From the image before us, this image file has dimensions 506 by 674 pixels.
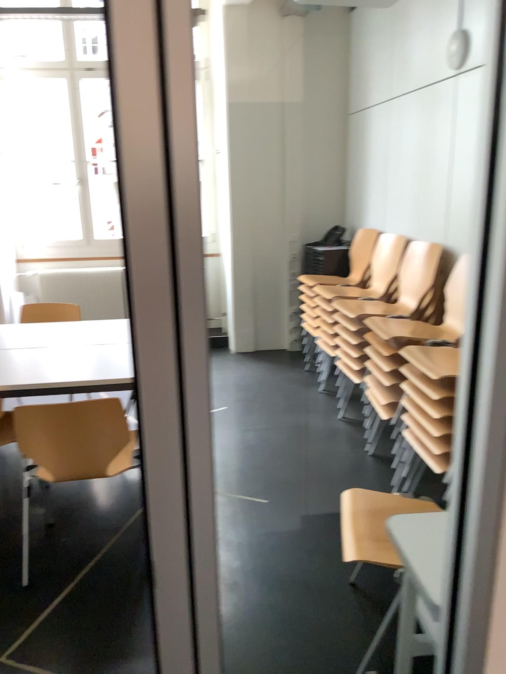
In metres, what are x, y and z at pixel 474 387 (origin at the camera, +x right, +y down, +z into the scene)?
(0.32, 0.08, 0.82)

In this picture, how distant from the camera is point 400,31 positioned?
11.4 feet

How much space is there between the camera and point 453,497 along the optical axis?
90cm

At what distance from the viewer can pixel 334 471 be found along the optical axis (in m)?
2.83

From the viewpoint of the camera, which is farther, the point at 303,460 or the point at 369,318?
the point at 303,460

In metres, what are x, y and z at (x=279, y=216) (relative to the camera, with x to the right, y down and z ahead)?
(0.11, -0.47, 2.31)

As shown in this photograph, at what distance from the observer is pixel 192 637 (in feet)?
2.83

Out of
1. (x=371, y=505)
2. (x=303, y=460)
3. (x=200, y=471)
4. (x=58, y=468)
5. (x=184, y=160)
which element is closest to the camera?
(x=184, y=160)

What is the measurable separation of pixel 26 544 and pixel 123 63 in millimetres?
2415

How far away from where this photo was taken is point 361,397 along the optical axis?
2.59 meters

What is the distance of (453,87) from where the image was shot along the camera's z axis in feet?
9.81

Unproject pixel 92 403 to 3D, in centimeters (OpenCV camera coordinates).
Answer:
(-64, 29, 224)

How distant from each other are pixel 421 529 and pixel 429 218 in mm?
2393

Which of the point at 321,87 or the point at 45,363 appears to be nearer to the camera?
the point at 321,87

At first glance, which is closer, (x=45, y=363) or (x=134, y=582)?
(x=134, y=582)

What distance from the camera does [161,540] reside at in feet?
2.60

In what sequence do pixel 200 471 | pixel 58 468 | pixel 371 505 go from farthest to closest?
pixel 58 468
pixel 371 505
pixel 200 471

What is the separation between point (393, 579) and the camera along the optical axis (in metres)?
2.19

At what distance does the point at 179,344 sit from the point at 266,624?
1.75m

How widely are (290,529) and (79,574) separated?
37.5 inches

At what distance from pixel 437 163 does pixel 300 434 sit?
1712 mm

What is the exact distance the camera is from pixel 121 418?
2436 millimetres

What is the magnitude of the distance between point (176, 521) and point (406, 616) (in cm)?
159
